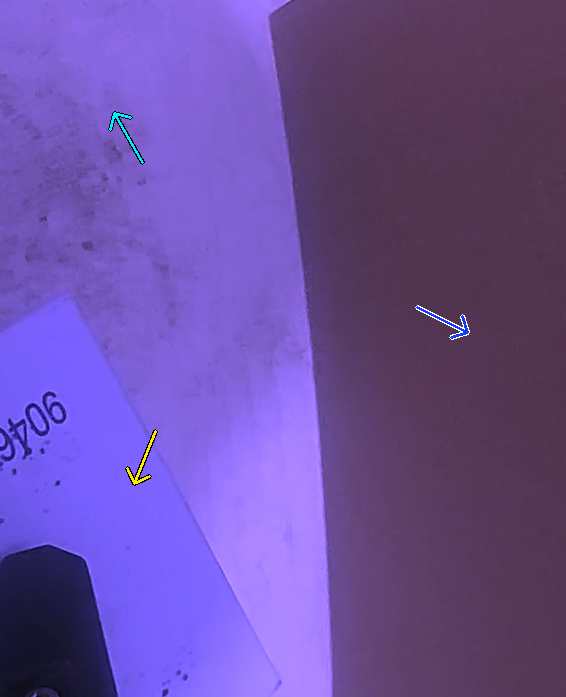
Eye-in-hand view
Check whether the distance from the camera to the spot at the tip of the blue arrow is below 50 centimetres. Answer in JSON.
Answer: {"estimate": true}
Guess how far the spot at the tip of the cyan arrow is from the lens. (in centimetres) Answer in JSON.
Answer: {"estimate_cm": 22.5}
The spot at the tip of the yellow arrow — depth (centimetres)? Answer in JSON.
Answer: {"estimate_cm": 14.6}
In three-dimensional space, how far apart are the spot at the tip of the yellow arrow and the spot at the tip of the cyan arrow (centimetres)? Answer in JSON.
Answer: {"estimate_cm": 12.6}
